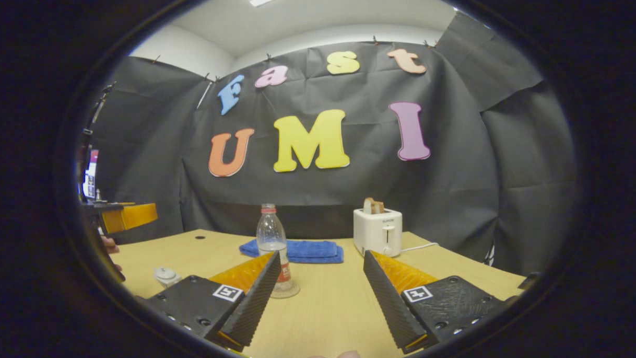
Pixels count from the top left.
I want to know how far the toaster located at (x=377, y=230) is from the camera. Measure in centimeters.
45.3
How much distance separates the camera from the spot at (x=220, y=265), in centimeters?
39.2
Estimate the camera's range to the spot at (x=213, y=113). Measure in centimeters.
101.6
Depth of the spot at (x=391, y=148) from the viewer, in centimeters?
67.3
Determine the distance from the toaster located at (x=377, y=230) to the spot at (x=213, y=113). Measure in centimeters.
137.1
